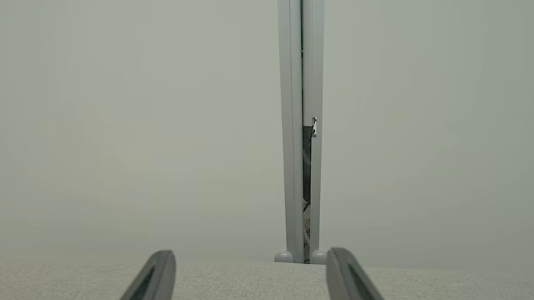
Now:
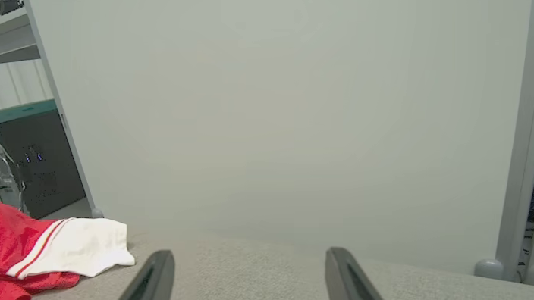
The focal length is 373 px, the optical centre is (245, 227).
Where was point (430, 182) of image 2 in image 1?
[233, 194]
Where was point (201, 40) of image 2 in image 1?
[22, 72]
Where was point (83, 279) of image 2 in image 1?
out of view
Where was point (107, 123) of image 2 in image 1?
out of view
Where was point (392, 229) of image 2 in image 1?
[211, 235]
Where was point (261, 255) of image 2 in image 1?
[82, 264]
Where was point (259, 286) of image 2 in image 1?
[75, 287]
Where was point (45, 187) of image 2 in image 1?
out of view
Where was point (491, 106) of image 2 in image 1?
[265, 135]
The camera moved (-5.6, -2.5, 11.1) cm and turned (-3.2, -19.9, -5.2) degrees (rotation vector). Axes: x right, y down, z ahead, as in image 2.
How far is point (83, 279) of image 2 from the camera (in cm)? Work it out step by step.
Same point in image 1: out of view, so can't triangulate
Estimated depth ≈ 41.7 cm
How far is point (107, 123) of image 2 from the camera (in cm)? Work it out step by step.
Same point in image 1: out of view, so can't triangulate
Estimated depth ≈ 89.2 cm
